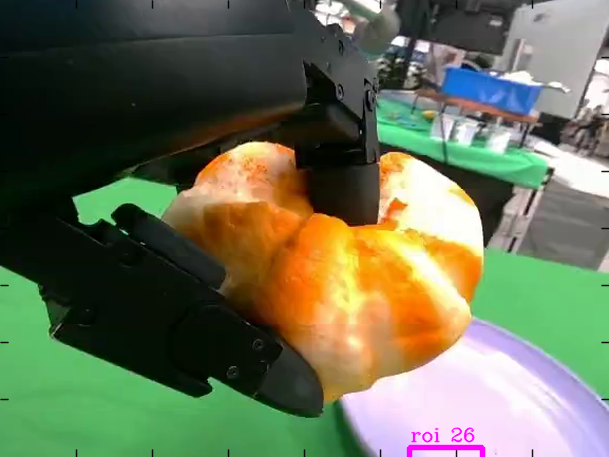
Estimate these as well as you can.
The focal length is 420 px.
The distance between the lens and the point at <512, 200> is 104cm.
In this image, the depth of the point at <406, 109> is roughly 138cm.
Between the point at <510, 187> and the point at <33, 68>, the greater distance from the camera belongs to the point at <510, 187>.
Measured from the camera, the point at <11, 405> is 23cm away.
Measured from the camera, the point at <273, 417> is 25cm away.
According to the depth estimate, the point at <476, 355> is 34cm from the camera.
